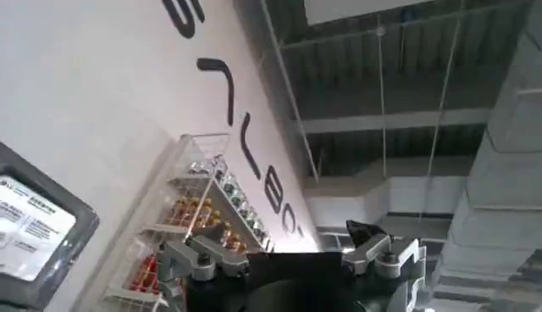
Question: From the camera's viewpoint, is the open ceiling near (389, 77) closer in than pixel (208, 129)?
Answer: no

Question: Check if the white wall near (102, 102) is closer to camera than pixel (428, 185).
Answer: yes

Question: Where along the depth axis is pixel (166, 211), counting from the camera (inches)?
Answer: 5.0 in

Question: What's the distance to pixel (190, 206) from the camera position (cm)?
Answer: 12.4 cm

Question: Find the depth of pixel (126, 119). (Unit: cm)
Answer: 12.4 cm

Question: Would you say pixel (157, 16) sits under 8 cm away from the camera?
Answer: no

